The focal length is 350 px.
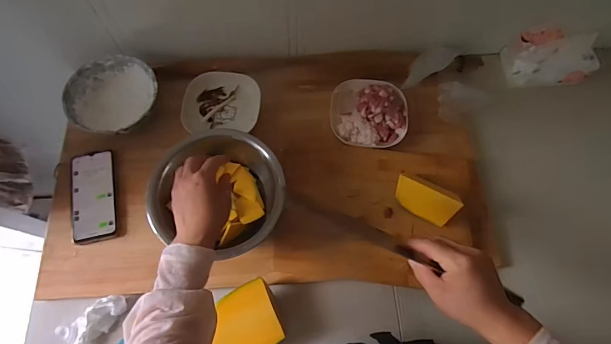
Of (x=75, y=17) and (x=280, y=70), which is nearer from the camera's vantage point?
(x=280, y=70)

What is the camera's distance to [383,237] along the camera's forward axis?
0.57 m

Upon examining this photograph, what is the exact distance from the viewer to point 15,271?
1.37 meters

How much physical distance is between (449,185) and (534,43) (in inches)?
13.94

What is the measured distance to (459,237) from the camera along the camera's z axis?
0.60 m

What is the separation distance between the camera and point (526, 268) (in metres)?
0.88

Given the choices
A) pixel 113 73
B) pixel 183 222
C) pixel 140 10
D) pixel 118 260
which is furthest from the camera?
pixel 140 10

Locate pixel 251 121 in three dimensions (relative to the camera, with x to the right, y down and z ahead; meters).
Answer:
(-0.102, -0.095, 0.669)

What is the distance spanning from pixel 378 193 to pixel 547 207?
50.4 cm

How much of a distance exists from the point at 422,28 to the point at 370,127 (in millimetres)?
631

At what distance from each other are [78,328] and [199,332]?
1.021 ft

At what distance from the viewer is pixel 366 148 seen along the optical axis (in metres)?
0.65

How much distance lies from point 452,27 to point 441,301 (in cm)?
92.9

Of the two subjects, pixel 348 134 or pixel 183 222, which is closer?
pixel 183 222

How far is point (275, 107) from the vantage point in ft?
2.21

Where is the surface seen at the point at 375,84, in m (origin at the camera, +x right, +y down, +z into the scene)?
(0.137, -0.173, 0.700)

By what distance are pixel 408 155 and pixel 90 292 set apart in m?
0.59

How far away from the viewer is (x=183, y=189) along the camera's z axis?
1.473ft

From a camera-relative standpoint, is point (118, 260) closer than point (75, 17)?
Yes

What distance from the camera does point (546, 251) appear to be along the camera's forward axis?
859 mm

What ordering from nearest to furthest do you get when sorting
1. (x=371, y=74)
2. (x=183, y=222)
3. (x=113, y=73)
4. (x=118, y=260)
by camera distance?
(x=183, y=222)
(x=118, y=260)
(x=113, y=73)
(x=371, y=74)

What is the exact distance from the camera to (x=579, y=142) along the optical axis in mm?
867

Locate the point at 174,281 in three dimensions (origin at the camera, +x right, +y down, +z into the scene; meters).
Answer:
(-0.141, 0.118, 0.382)
